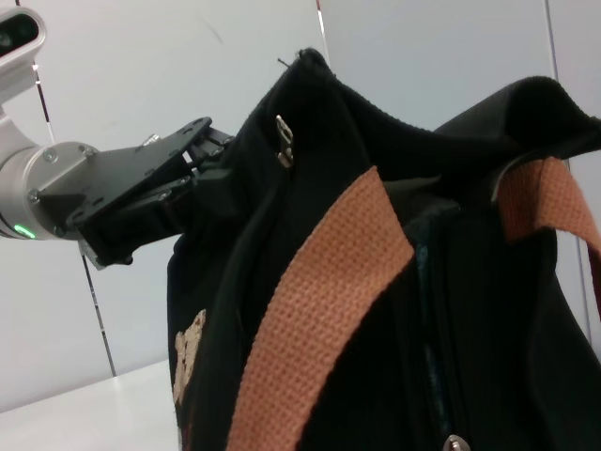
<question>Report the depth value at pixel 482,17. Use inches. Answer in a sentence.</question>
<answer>Looking through the camera, pixel 482,17 is about 23.6 inches away.</answer>
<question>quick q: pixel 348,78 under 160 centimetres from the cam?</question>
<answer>Yes.</answer>
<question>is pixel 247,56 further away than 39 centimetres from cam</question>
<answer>Yes.</answer>
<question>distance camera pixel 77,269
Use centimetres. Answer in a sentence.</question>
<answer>From where the picture was taken, pixel 77,269 is about 73.4 centimetres away.</answer>
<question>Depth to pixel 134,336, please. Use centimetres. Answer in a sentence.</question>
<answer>The camera is separated from pixel 134,336 by 77.7 centimetres.</answer>
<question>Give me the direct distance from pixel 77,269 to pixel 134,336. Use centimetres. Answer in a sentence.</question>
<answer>The distance of pixel 77,269 from pixel 134,336 is about 12.1 centimetres.</answer>
